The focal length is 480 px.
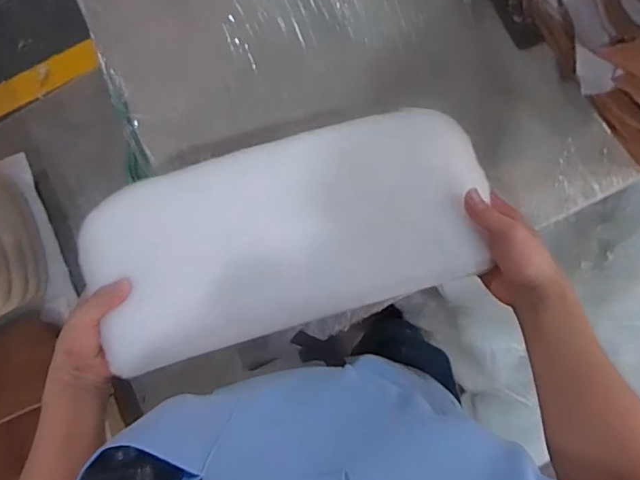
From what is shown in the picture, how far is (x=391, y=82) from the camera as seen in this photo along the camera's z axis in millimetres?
743

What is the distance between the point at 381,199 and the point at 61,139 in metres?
1.444

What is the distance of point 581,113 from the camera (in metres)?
0.713

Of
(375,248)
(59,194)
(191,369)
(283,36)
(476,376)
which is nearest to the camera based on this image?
(375,248)

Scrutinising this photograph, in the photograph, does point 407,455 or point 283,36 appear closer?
point 407,455

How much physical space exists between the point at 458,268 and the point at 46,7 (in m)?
1.898

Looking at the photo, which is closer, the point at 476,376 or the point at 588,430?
the point at 588,430

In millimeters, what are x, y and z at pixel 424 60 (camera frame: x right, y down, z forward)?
(156, -272, 746)

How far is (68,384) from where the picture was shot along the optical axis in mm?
506

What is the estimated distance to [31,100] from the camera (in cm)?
158.5

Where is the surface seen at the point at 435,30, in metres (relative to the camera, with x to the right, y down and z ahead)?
(0.173, -0.318, 0.750)

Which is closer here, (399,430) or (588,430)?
(399,430)

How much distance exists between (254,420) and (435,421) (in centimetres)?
12.4

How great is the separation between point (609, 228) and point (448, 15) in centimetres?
47.7

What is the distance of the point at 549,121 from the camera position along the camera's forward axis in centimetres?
70.9

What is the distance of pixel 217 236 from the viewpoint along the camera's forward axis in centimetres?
53.3

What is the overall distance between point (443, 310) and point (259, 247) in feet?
2.203

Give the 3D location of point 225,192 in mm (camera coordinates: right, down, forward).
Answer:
(-107, -53, 533)

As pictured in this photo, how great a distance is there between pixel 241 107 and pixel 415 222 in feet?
1.162

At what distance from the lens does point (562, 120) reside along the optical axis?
0.711 meters

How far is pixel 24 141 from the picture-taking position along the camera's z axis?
154.7 cm

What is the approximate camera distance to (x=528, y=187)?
71.7 centimetres

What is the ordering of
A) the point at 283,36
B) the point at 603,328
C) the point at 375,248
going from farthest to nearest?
the point at 603,328 → the point at 283,36 → the point at 375,248
